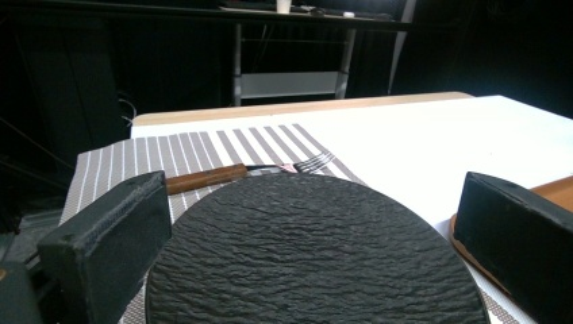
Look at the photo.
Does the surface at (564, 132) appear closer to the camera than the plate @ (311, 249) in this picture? no
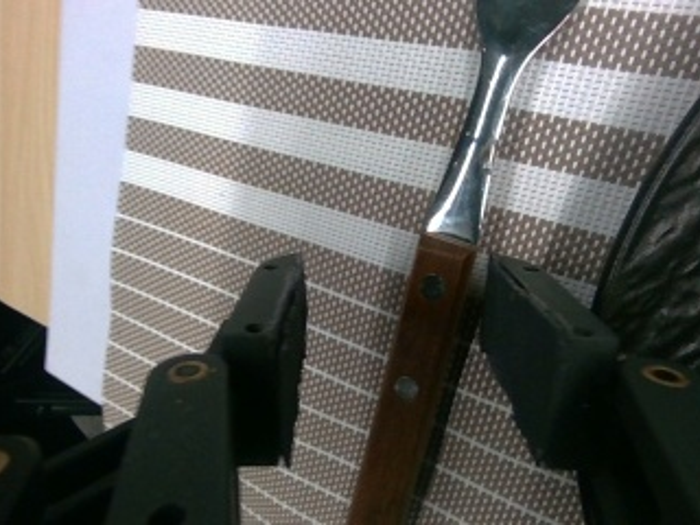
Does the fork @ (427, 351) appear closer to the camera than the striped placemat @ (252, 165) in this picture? yes
